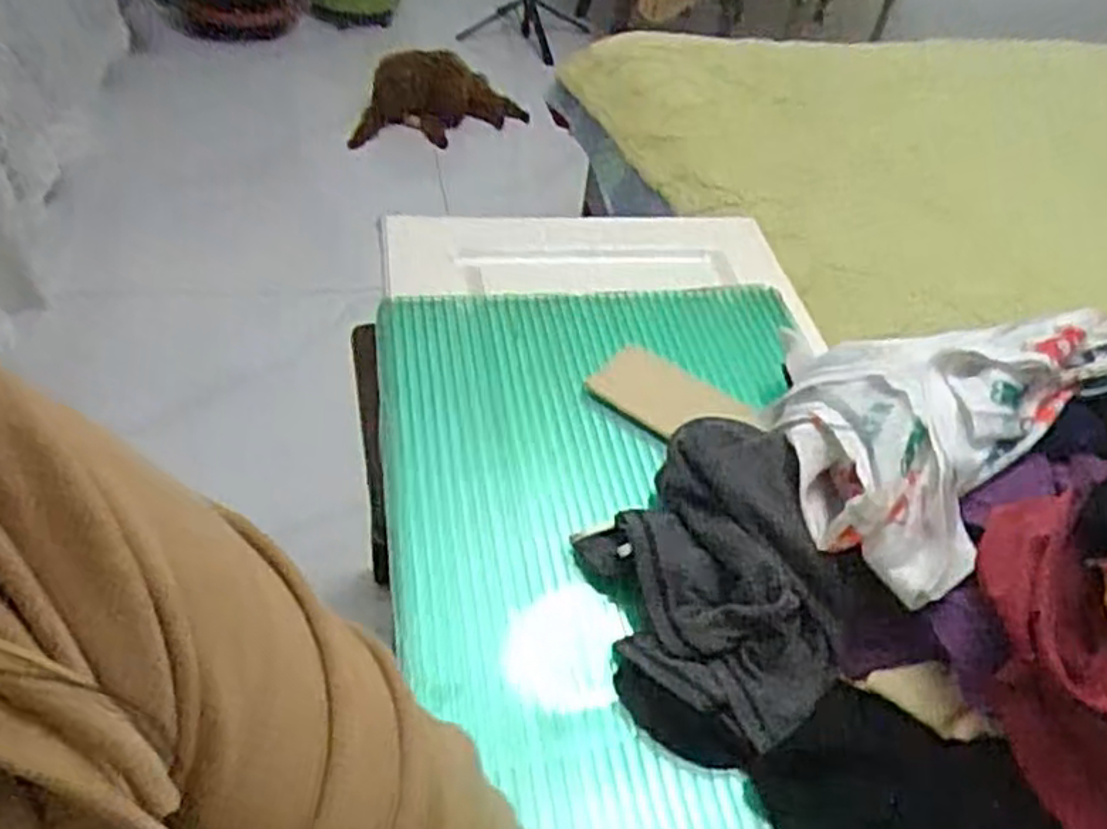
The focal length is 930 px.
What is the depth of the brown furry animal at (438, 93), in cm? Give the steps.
Opposite edges: (358, 122), (530, 121)
Actual span ≈ 32.6 cm
Span in pixels = √((530 − 358)² + (122 − 121)²) = 172 px
Distance = focal length × actual span / span in pixels = 930 × 32.6 / 172 = 176.3 cm
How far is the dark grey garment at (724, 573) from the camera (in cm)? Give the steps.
Opposite edges: (715, 419), (715, 769)
Actual span ≈ 24.4 cm
Span in pixels = 769 − 419 = 350 px
Distance = focal length × actual span / span in pixels = 930 × 24.4 / 350 = 64.8 cm
